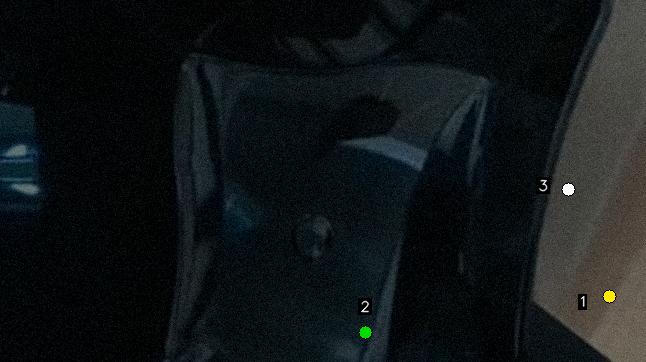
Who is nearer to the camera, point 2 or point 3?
point 2
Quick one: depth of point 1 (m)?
0.172m
